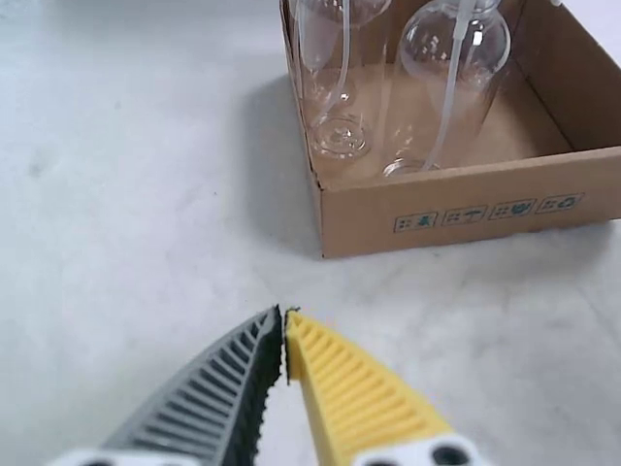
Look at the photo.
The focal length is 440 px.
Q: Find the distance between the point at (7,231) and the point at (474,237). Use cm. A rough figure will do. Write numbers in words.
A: Twenty-five centimetres
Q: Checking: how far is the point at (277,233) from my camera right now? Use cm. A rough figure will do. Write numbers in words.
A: Twenty-three centimetres
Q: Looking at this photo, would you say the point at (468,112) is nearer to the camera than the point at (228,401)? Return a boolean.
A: False
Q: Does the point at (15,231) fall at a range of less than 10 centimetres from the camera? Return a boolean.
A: False
